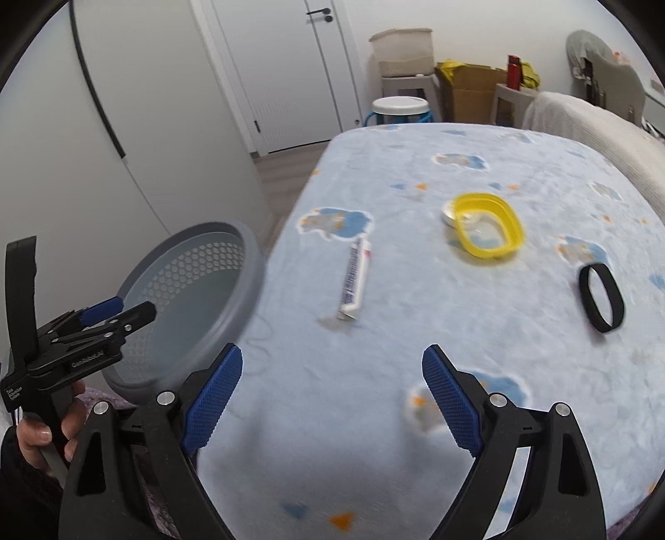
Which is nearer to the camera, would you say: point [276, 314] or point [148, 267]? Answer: point [276, 314]
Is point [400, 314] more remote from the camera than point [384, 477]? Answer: Yes
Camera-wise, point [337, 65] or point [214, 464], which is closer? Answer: point [214, 464]
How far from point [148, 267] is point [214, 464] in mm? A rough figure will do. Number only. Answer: 321
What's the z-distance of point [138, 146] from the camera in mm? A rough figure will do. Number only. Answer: 420
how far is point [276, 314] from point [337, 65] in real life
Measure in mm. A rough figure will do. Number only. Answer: 1741
